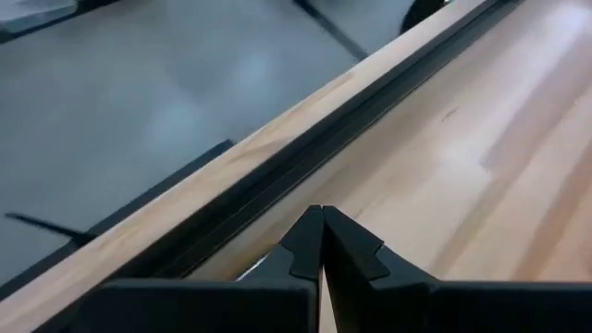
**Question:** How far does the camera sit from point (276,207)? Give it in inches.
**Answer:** About 6.7 inches

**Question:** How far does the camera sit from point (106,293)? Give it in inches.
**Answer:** About 1.4 inches

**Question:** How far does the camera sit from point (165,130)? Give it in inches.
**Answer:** About 42.9 inches

